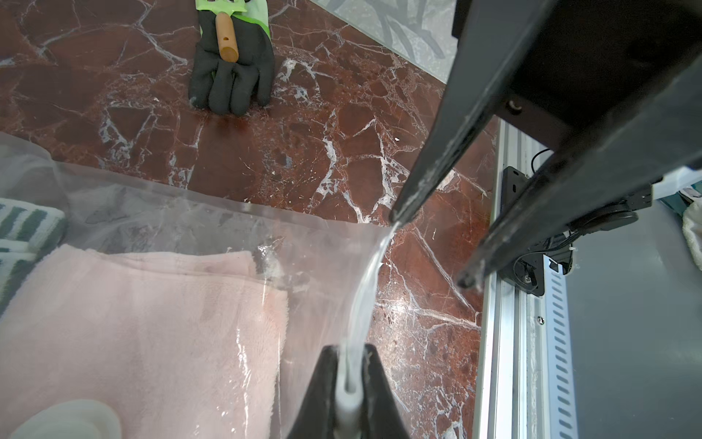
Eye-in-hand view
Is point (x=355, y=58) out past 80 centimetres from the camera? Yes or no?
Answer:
No
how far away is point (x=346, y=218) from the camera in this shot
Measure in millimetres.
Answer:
305
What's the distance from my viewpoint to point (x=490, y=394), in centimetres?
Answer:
27.2
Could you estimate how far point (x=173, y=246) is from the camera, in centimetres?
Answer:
23.5
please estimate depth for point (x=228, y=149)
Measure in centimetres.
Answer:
29.4
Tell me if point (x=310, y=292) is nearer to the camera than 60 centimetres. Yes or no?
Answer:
Yes
